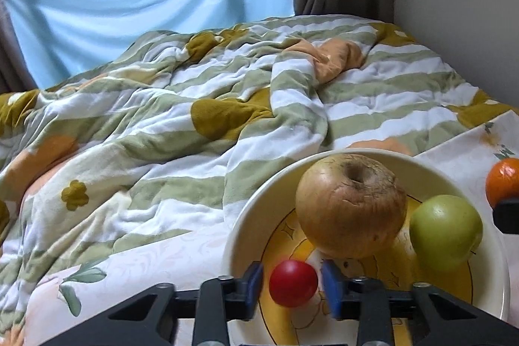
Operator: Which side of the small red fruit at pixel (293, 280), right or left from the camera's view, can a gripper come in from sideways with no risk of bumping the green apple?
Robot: Left.
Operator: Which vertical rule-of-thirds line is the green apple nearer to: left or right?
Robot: Right.
